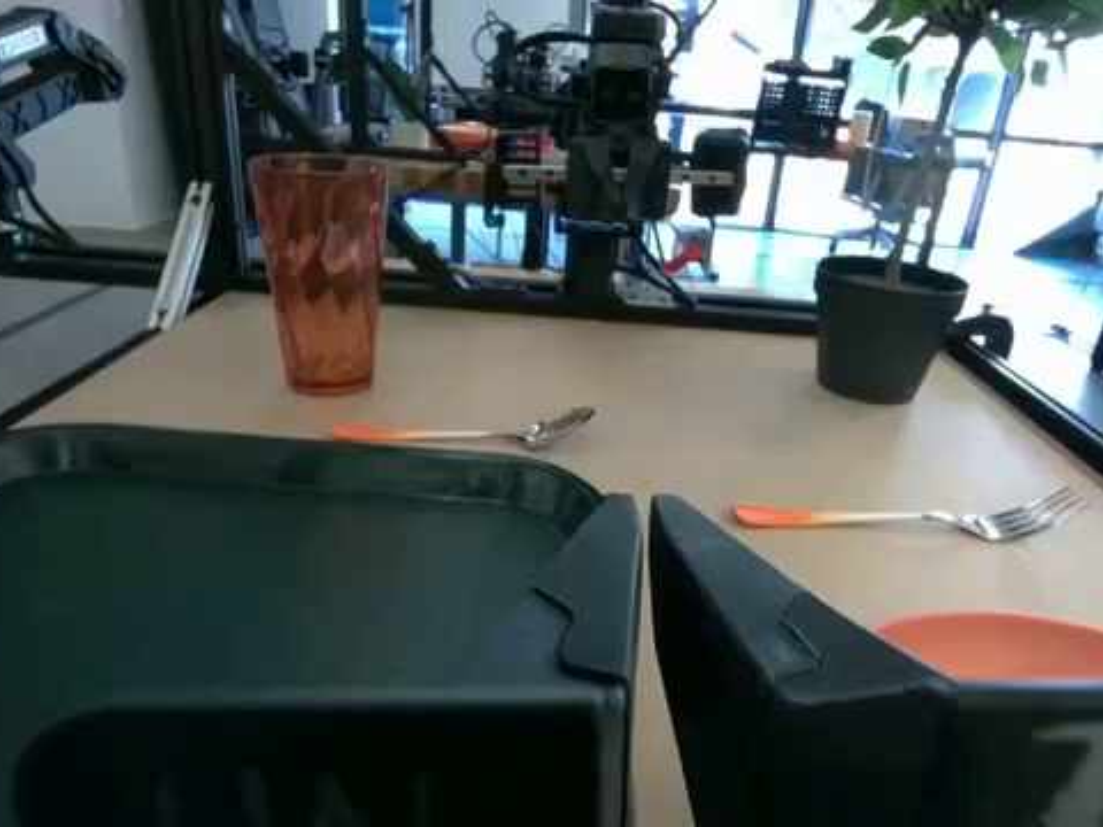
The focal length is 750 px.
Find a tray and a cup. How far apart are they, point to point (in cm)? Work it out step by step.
Tray: at (148, 593), depth: about 33.5 cm
Cup: at (318, 191), depth: about 47.1 cm
Gap across the image: about 22.5 cm
Depth gap = 47.1 - 33.5 = 13.6 cm
Total distance = sqrt(gap across the image^2 + depth gap^2) = sqrt(22.5^2 + 13.6^2) = 26.3 cm
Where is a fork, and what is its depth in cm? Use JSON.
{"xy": [1000, 527], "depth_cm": 44.4}
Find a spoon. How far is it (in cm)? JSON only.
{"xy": [541, 435], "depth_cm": 50.1}
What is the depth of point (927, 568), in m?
0.401
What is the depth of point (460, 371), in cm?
60.7
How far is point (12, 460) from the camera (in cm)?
41.4
